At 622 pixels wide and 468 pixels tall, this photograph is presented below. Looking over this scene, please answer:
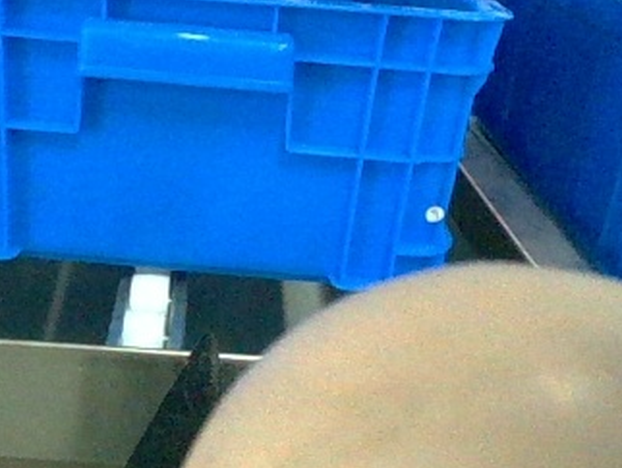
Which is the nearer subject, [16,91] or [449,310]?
[449,310]

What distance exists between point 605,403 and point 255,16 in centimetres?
32.4

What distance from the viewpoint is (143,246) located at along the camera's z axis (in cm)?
43.7

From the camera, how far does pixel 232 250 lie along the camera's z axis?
0.44 meters

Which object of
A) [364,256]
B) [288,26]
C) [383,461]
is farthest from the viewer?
[364,256]

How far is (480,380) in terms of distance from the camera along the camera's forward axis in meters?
0.08

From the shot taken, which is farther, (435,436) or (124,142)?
(124,142)

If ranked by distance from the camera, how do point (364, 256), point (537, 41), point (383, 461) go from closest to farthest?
point (383, 461)
point (364, 256)
point (537, 41)

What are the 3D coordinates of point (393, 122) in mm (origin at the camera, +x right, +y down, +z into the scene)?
(42, -58, 412)

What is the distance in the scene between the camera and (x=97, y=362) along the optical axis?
34.3cm

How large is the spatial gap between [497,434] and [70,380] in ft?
0.99

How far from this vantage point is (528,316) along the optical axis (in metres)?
0.09

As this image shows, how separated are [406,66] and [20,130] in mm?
204

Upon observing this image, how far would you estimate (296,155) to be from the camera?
41.6 cm

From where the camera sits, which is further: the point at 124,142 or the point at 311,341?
the point at 124,142

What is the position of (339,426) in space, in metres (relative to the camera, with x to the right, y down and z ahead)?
(0.002, 0.019, 0.078)

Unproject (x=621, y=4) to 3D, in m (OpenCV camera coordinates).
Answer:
(0.191, -0.143, 0.497)

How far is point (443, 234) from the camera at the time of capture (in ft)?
1.48

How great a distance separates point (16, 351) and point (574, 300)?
297 mm

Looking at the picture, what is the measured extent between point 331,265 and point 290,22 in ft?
0.47

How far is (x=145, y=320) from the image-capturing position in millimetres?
429

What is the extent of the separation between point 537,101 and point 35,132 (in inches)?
16.19

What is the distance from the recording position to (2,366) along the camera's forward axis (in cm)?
34.0
